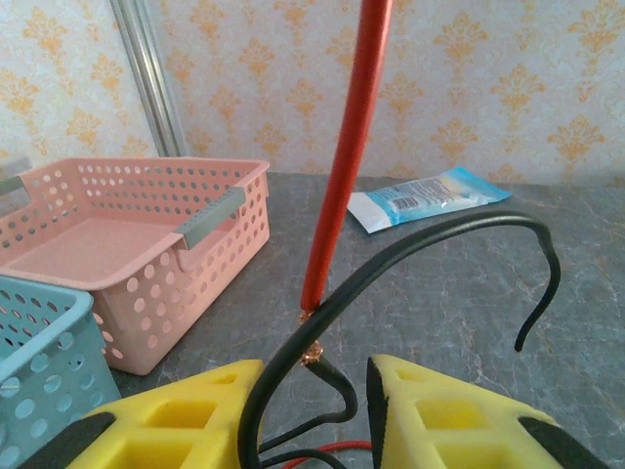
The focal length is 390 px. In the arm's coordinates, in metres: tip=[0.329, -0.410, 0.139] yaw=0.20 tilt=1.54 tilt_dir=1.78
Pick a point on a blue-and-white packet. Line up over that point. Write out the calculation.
Blue-and-white packet: at (430, 198)
Going straight down, the gripper lands: below the picture
Offset right in the picture ~ 0.117 m
Offset up in the picture ~ 0.324 m
Picture right, in the arm's axes = (cos(yaw), sin(yaw)) = (cos(0.20), sin(0.20)) = (0.980, 0.199)
Picture up, in the arm's axes = (-sin(yaw), cos(yaw)) = (-0.199, 0.980)
Move = offset right * picture right + offset up * picture up = 0.117 * (0.980, 0.199) + 0.324 * (-0.199, 0.980) = (0.050, 0.341) m
New position = tip + move = (0.329, -0.410) + (0.050, 0.341) = (0.379, -0.069) m
Distance to move = sqrt(0.050**2 + 0.341**2) = 0.345 m
Lined up before moving (within 0.02 m)? 0.345 >= 0.02, so no
